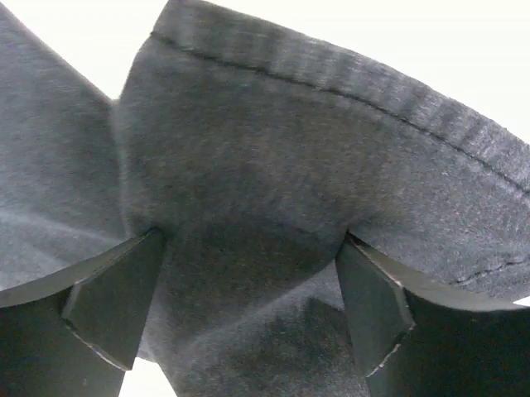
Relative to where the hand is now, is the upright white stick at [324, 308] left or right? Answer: I can't find the upright white stick in this picture.
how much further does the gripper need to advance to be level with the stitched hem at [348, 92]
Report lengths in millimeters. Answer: The approach depth from the fingertips to the stitched hem at [348, 92] is about 17mm.
